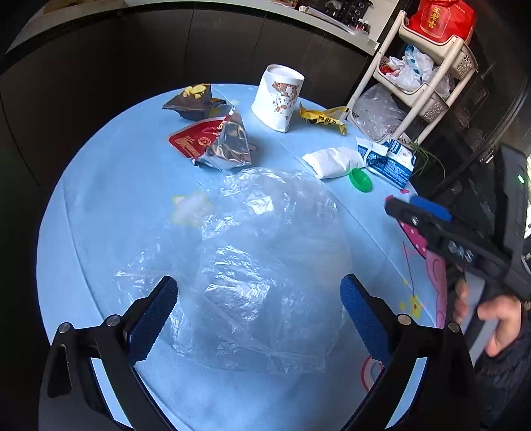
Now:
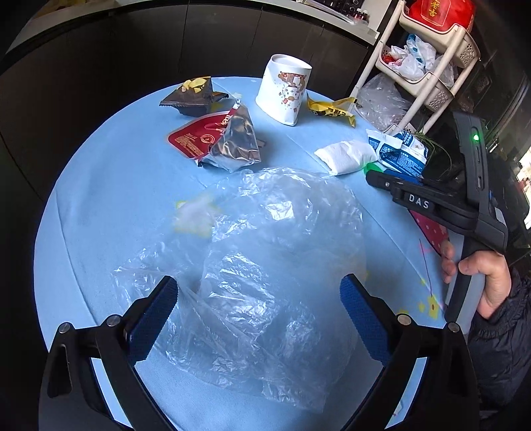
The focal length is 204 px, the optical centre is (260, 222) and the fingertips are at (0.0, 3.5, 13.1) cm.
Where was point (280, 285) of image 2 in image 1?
[269, 268]
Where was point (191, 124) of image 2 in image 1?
[191, 127]
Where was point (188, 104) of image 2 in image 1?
[188, 109]
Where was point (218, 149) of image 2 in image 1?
[212, 150]
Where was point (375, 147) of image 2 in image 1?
[363, 154]
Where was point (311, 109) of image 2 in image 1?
[303, 117]
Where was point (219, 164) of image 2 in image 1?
[213, 165]
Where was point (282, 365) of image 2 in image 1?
[280, 342]
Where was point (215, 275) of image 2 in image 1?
[211, 268]
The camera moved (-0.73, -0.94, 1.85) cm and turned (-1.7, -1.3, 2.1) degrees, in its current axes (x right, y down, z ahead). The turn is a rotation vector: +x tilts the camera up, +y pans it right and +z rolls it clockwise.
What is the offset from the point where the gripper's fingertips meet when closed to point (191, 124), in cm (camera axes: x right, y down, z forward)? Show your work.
Same point in image 1: (191, 127)
Lens distortion: too large to triangulate
Depth by eye ≈ 18.5 cm
Right of the camera ≈ -7.0 cm
Down from the camera ≈ -10.2 cm
Offset = (right, down, depth) - fingertips = (-7.0, -10.2, 18.5) - (0.0, 3.5, 13.1) = (-7.0, -13.7, 5.4) cm
Would the fingertips close on that exact spot? no
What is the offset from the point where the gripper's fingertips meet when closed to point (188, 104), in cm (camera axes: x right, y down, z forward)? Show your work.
Same point in image 1: (188, 109)
Lens distortion: too large to triangulate
Depth by eye ≈ 18.4 cm
Right of the camera ≈ -7.8 cm
Down from the camera ≈ -12.8 cm
Offset = (right, down, depth) - fingertips = (-7.8, -12.8, 18.4) - (0.0, 3.5, 13.1) = (-7.8, -16.3, 5.3) cm
Would the fingertips close on that exact spot? no
